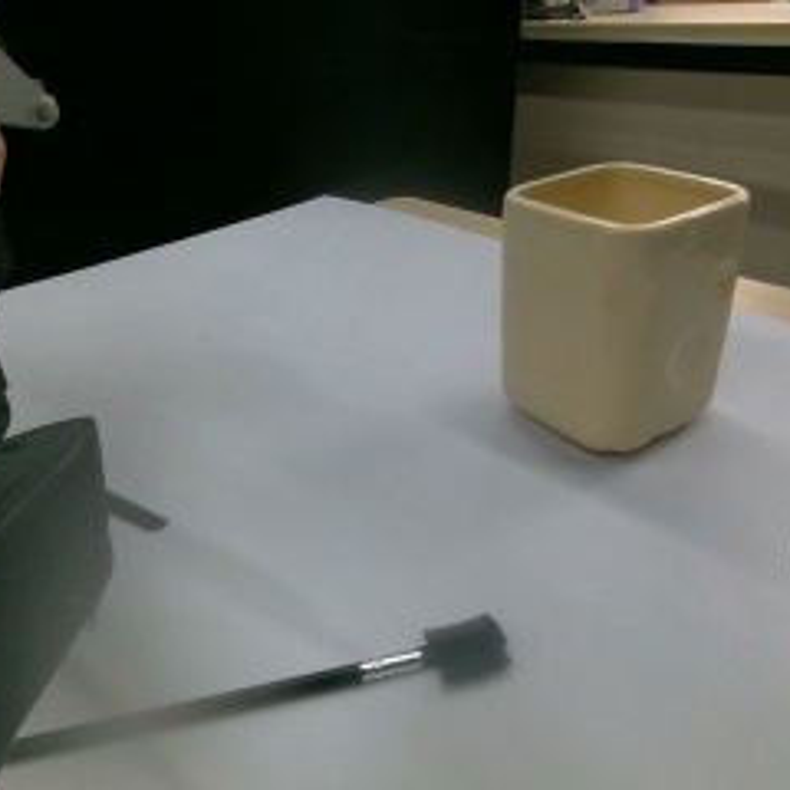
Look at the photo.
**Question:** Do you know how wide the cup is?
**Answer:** My estimate is 4 inches.

